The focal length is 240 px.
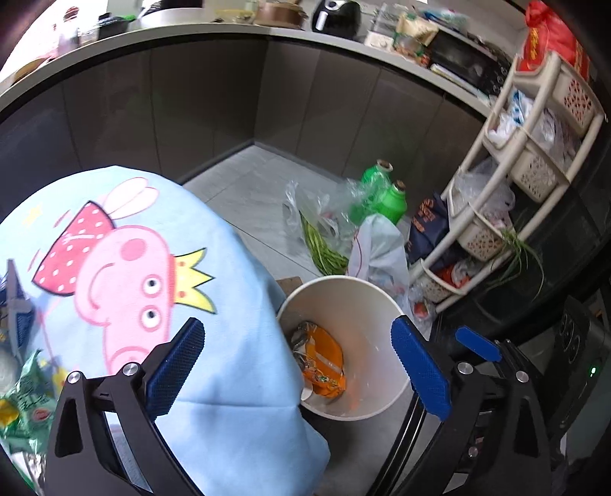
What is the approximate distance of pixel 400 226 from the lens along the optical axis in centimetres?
117.0

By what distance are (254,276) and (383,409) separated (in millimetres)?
212

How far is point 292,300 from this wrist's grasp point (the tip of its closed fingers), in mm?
166

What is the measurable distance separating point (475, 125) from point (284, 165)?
1053mm

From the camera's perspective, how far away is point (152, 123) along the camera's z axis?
664 millimetres

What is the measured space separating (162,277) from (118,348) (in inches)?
2.80

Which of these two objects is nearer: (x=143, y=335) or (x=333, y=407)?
(x=143, y=335)

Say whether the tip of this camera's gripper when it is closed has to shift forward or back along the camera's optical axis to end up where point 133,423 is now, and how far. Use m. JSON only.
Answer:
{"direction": "back", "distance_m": 0.092}

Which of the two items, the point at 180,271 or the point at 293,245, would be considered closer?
the point at 180,271

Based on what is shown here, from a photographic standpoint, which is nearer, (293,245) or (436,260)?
(436,260)

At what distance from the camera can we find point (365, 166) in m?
1.128

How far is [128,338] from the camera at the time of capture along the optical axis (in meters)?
0.135

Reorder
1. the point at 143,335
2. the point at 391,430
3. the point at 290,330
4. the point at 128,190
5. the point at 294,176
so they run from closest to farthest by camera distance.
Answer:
the point at 143,335, the point at 128,190, the point at 290,330, the point at 391,430, the point at 294,176

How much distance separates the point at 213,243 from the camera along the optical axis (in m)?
0.201

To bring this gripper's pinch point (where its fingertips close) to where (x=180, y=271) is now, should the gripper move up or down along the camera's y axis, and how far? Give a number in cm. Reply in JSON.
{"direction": "up", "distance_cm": 2.3}

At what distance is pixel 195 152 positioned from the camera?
99.0 centimetres

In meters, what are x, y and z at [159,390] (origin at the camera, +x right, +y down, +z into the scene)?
(-0.050, 0.048, 0.062)

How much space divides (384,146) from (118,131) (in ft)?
3.743

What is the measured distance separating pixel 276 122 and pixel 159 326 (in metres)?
1.334

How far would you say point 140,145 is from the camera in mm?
678

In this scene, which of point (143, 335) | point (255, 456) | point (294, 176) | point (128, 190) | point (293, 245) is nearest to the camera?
point (255, 456)

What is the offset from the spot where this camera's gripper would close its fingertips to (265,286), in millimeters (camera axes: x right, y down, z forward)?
(-28, -10, 64)

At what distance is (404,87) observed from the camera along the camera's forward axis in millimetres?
749

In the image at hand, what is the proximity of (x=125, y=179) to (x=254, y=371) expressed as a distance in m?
0.276

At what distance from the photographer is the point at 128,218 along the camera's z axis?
197mm

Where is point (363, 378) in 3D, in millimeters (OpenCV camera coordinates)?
(112, 216, 365)

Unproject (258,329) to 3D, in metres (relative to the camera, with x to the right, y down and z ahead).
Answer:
(-0.030, 0.054, 0.165)
